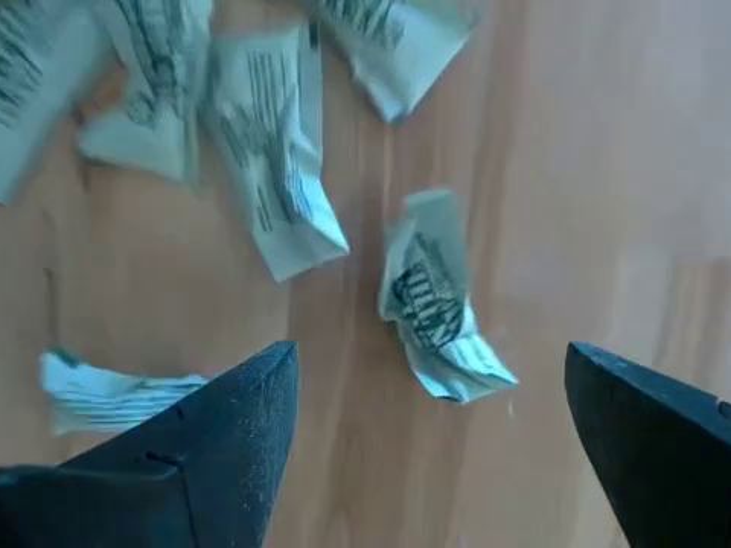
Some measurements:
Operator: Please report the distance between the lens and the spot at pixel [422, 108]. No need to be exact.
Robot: It's about 0.13 meters away.
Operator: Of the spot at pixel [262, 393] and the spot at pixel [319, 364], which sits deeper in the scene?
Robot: The spot at pixel [319, 364] is farther.
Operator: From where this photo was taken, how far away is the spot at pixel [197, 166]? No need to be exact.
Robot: About 0.12 meters from the camera.
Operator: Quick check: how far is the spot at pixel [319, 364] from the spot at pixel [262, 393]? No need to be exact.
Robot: Just about 0.05 meters.
